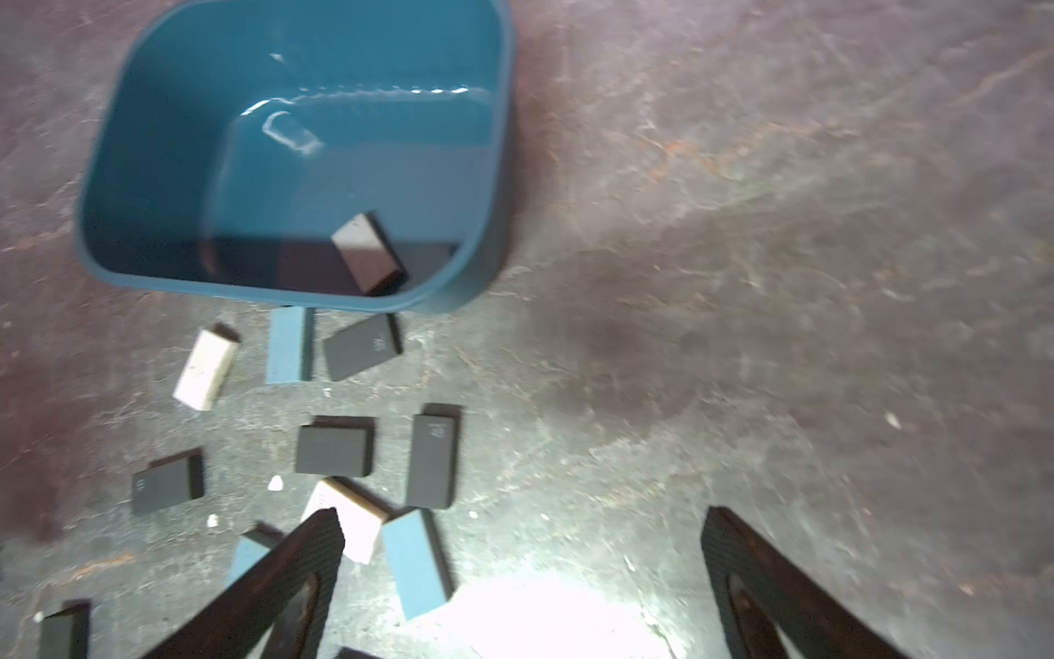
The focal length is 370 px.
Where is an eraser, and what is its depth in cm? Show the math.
Location: (210, 358)
Edge pixels: (186, 362), (223, 379)
Size in the image = √((223 - 186)² + (379 - 362)²) = 41 px
Physical size ≈ 2.7 cm
Depth = focal length × physical size / size in the image = 370 × 2.7 / 41 = 24.4 cm
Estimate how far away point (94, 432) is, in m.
0.260
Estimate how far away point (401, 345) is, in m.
0.224
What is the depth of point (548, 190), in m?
0.222
